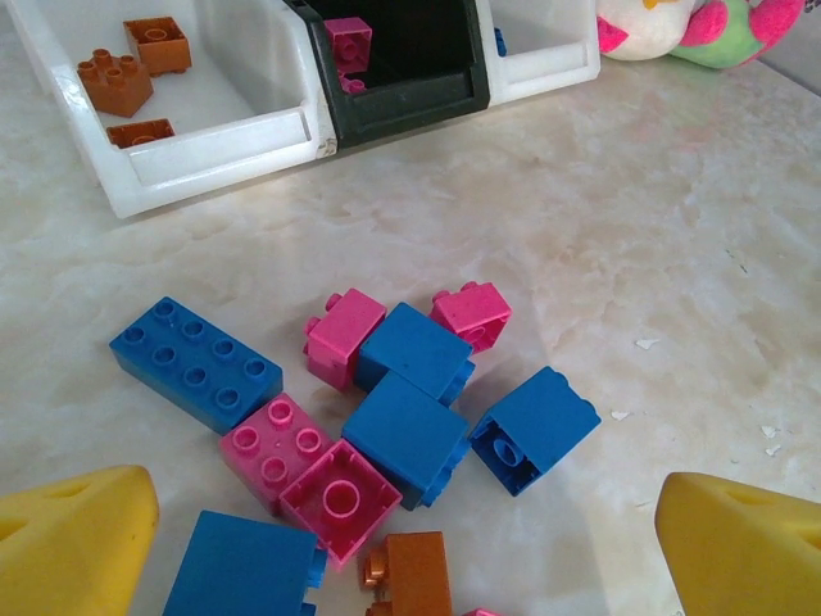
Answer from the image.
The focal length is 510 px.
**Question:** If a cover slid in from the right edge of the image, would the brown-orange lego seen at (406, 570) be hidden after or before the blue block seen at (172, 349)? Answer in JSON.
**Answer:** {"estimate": "before"}

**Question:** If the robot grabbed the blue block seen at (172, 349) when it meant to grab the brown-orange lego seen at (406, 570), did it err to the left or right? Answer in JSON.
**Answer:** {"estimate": "left"}

